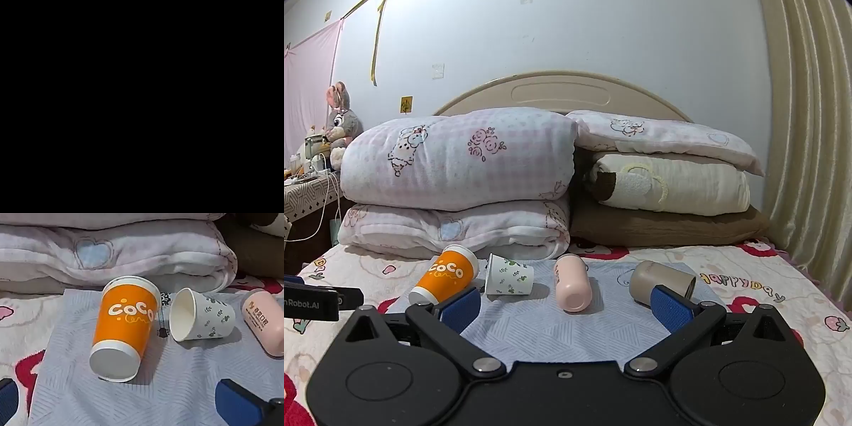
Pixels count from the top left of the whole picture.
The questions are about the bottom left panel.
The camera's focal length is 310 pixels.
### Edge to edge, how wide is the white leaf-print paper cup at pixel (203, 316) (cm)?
6 centimeters

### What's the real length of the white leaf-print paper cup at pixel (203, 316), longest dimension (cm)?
10 centimeters

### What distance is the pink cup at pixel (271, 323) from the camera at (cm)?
40 centimeters

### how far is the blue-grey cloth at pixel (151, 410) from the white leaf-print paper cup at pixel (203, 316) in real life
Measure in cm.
15 centimeters

